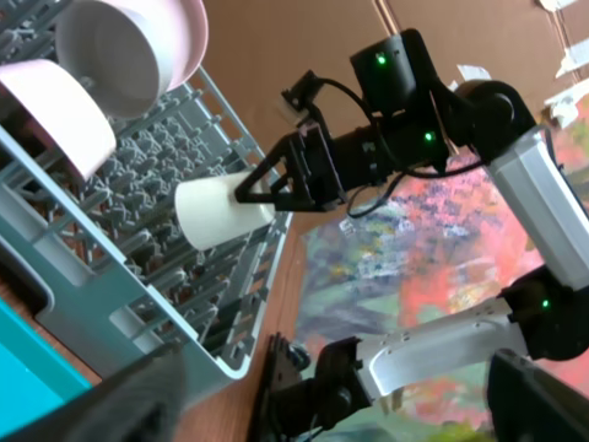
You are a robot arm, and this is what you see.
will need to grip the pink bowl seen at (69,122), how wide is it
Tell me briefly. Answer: Width-wise, the pink bowl seen at (69,122) comes in at 55 mm.
